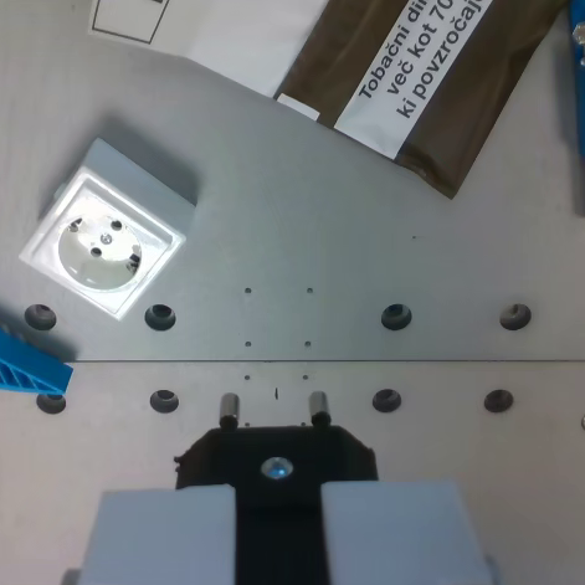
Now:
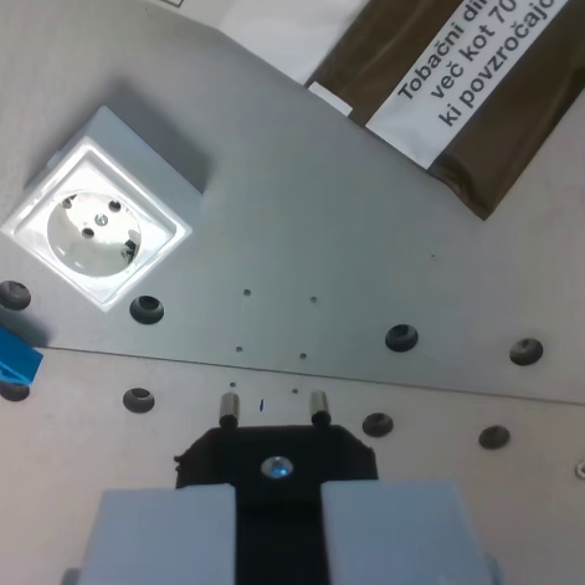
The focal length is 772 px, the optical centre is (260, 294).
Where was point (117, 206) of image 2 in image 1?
[118, 225]
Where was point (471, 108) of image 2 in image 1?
[424, 100]
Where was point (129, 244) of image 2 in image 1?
[133, 257]
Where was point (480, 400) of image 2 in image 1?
[479, 367]
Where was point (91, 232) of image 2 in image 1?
[98, 251]
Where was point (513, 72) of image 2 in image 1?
[457, 62]
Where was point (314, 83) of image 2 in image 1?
[282, 95]
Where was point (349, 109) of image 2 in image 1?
[317, 114]
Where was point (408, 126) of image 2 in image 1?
[370, 122]
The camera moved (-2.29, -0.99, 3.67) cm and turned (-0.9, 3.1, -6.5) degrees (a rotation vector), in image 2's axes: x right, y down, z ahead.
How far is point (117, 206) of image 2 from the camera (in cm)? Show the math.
In image 1: (118, 225)
Lens distortion: small
With the camera's turn undone = (118, 225) rotated by (0.9, -3.1, 6.5) degrees = (84, 194)
Disparity in x = 84 - 117 = -33 px
Pixels from centre = 84 - 260 = -176 px
Depth = (focal length * move right - pixels from centre * move ahead) / disparity = (772 * (-2.29) - (-176) * 3.67) / (-33) = (-1767.88 - (-645.92)) / (-33) = -1121.96 / (-33) = 34.0 cm
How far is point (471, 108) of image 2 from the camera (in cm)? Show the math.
In image 1: (424, 100)
Lens distortion: small
With the camera's turn undone = (424, 100) rotated by (0.9, -3.1, 6.5) degrees = (403, 107)
Disparity in x = 403 - 471 = -68 px
Pixels from centre = 403 - 260 = 143 px
Depth = (focal length * move right - pixels from centre * move ahead) / disparity = (772 * (-2.29) - 143 * 3.67) / (-68) = (-1767.88 - 524.81) / (-68) = -2292.69 / (-68) = 33.7 cm
